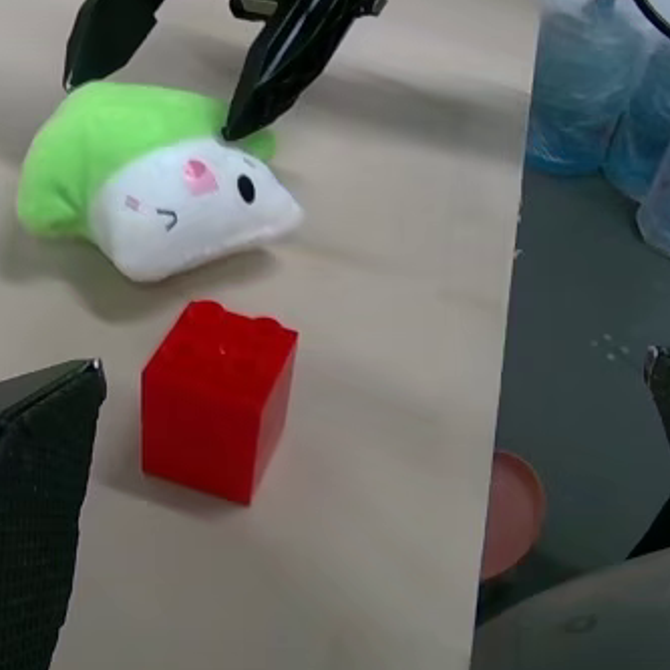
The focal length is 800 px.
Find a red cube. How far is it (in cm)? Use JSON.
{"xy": [218, 403], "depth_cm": 19.4}
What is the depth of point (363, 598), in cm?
19.4
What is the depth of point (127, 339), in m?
0.25
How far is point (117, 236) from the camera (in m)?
0.25
